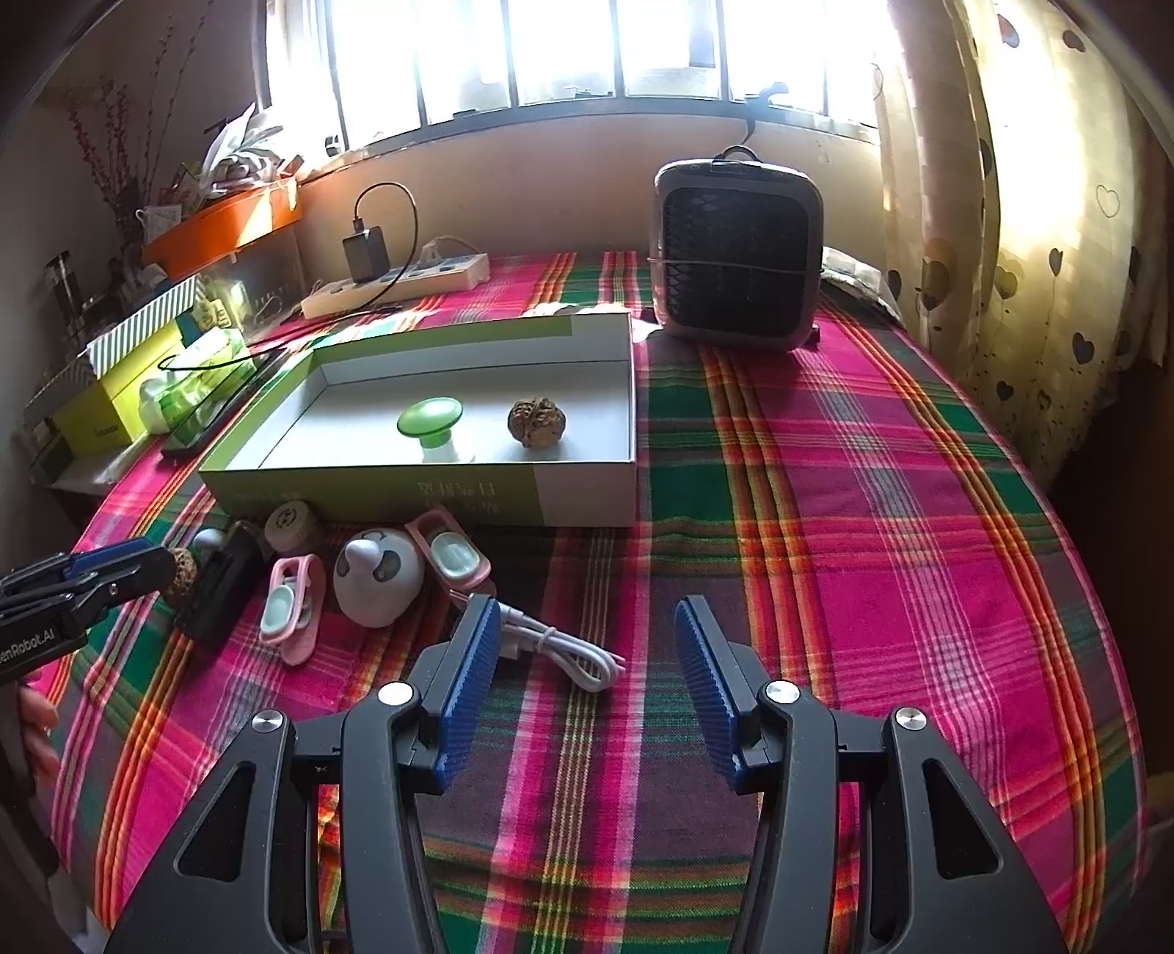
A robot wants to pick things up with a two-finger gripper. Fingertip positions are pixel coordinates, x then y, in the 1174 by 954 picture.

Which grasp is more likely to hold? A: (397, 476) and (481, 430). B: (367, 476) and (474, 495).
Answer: A

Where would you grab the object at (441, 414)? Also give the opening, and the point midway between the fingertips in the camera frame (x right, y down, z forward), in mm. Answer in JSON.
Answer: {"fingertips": [[393, 473], [492, 437]], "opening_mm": 55, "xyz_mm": [-71, -19, 221]}

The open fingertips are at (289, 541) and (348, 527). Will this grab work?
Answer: No

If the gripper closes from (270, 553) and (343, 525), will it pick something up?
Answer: No

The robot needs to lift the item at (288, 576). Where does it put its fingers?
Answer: [[253, 608], [357, 630]]

